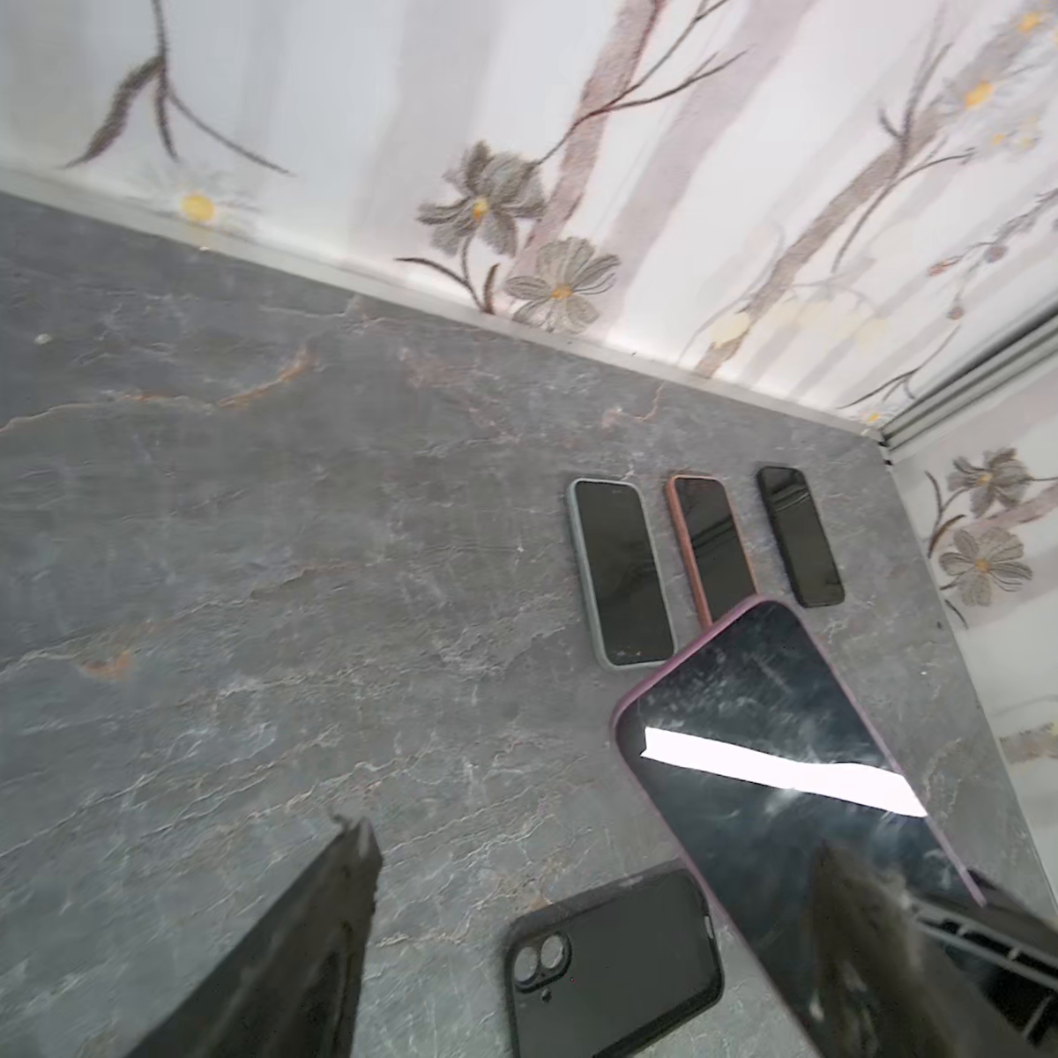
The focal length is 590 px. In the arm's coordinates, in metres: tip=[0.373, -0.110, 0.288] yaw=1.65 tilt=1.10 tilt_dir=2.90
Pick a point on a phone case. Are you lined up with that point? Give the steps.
Phone case: at (587, 585)
Spot straight below the gripper: (295, 891)
Offset right in the picture ≈ 0.165 m
Offset up in the picture ≈ 0.192 m
Picture right, in the arm's axes = (cos(yaw), sin(yaw)) = (cos(1.65), sin(1.65)) = (-0.079, 0.997)
Picture up, in the arm's axes = (-sin(yaw), cos(yaw)) = (-0.997, -0.079)
Move = offset right × picture right + offset up × picture up = 0.165 × (-0.079, 0.997) + 0.192 × (-0.997, -0.079) = (-0.204, 0.149) m
New position = tip + move = (0.373, -0.110) + (-0.204, 0.149) = (0.169, 0.039) m
Distance to move = √((-0.204)² + 0.149²) = 0.253 m
Lined up (within 0.02 m)? 0.253 ≥ 0.02, so no
